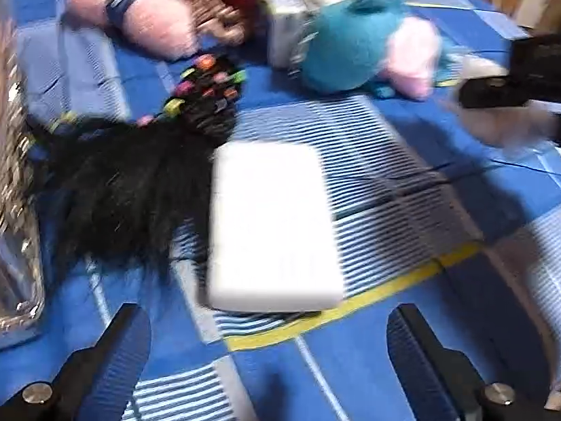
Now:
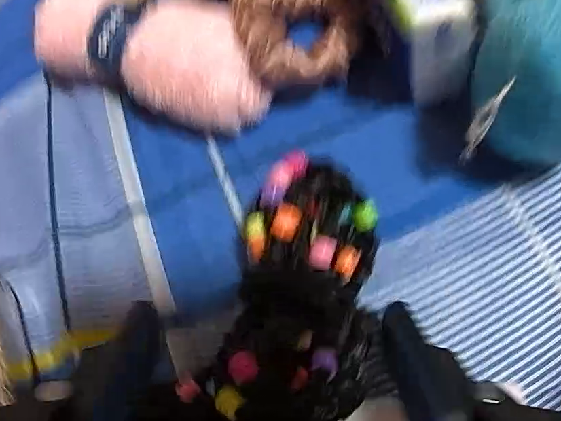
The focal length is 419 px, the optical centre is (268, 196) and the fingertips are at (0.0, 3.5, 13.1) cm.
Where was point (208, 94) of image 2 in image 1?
[169, 34]
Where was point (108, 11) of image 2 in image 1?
out of view
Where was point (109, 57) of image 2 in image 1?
[118, 8]
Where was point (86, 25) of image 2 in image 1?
out of view
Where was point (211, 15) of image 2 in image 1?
[178, 0]
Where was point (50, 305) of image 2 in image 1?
[56, 108]
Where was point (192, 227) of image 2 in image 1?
[146, 91]
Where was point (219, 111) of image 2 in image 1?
[173, 43]
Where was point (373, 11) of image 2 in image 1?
[258, 24]
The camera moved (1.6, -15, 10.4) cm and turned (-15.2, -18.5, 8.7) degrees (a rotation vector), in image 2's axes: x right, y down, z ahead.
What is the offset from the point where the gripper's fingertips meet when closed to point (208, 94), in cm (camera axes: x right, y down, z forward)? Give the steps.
In image 1: (169, 34)
Lens distortion: too large to triangulate
Depth ~ 16.0 cm
Right of the camera = (x - centre x) * depth / focal length = (208 - 268) * 16.0 / 419 = -2.3 cm
Down from the camera = (y - centre y) * depth / focal length = (94 - 196) * 16.0 / 419 = -3.9 cm
Offset = (right, down, depth) - fingertips = (-2.3, -3.9, 16.0) - (0.0, 3.5, 13.1) = (-2.3, -7.4, 2.9) cm
Between the fingers? no
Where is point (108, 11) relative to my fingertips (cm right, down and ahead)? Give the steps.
In image 1: out of view, so can't triangulate
Depth ~ 16.6 cm
Right of the camera ~ -7.2 cm
Down from the camera ~ -8.3 cm
Offset = (right, down, depth) - fingertips = (-7.2, -8.3, 16.6) - (0.0, 3.5, 13.1) = (-7.2, -11.8, 3.5) cm
Between the fingers? no
